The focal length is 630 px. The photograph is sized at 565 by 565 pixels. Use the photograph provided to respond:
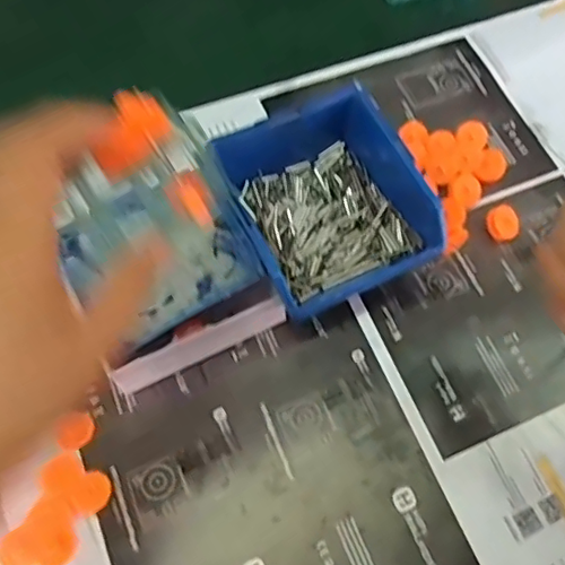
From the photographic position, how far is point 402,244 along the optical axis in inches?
15.63

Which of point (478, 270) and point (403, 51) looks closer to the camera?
point (478, 270)

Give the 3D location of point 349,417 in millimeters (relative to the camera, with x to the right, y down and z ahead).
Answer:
(41, 81, 376)

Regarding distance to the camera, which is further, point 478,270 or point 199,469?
point 478,270

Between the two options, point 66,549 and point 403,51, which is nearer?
point 66,549

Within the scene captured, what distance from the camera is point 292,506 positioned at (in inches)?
14.02

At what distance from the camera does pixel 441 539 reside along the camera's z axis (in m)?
0.344

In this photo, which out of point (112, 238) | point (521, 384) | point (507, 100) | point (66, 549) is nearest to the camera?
point (112, 238)

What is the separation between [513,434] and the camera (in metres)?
0.366

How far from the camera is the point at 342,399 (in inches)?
14.97

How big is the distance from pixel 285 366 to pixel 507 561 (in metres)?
0.167

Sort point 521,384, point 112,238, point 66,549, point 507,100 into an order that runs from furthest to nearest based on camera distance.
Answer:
point 507,100 > point 521,384 > point 66,549 > point 112,238

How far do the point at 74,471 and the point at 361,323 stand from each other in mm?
188

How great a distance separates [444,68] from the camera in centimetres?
49.1

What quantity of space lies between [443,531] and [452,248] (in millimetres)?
181

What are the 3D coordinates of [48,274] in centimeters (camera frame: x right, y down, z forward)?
(-8.2, -0.3, 22.9)

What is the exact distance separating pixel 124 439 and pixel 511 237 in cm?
27.9

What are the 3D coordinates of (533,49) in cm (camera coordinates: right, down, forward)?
(20.5, -19.1, 49.7)

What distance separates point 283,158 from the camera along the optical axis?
0.428 meters

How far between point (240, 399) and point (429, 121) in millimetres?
254

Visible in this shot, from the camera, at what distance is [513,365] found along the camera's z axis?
38.5 cm

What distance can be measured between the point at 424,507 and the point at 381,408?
6.1cm

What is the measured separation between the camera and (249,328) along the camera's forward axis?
0.399m
